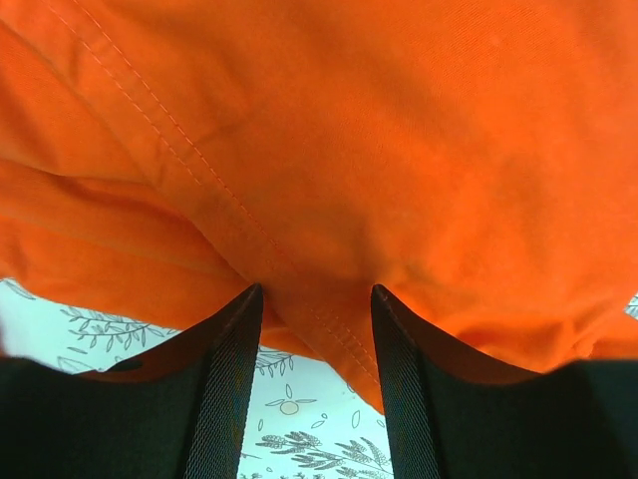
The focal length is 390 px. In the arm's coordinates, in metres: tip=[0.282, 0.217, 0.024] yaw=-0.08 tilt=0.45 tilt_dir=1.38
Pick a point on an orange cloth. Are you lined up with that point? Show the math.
Orange cloth: at (349, 130)
Where the gripper would land: (315, 294)
Offset right in the picture ≈ 0.010 m
Offset up in the picture ≈ 0.062 m
Picture right, in the arm's axes = (cos(yaw), sin(yaw)) = (cos(-0.08), sin(-0.08)) = (0.997, -0.080)
Picture up, in the arm's axes = (-sin(yaw), cos(yaw)) = (0.080, 0.997)
Move = offset right · picture right + offset up · picture up = 0.010 · (0.997, -0.080) + 0.062 · (0.080, 0.997) = (0.015, 0.061) m
New position = tip + move = (0.282, 0.217) + (0.015, 0.061) = (0.297, 0.278) m
Distance to move = √(0.015² + 0.061²) = 0.063 m
Lined up (within 0.02 m)? 0.063 ≥ 0.02, so no
